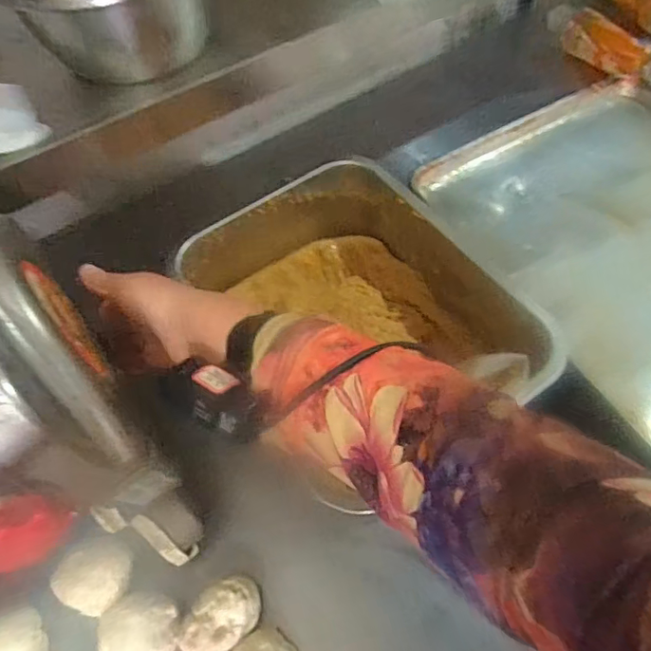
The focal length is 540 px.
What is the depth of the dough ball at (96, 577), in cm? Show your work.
Opposite edges: (120, 543), (67, 607)
True size ≈ 8.0 cm
Size in pixels = √((120 − 67)² + (607 − 543)²) = 83 px
Distance = focal length × true size / size in pixels = 540 × 8.0 / 83 = 52.0 cm
